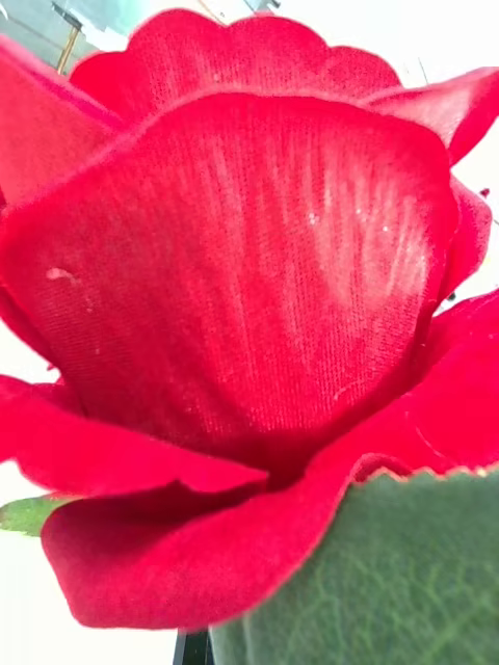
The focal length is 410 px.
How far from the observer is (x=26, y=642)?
36.3cm

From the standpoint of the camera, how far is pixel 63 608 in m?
0.40

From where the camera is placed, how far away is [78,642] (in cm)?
38.5

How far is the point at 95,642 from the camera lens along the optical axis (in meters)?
0.39

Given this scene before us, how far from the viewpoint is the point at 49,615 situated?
0.39 metres
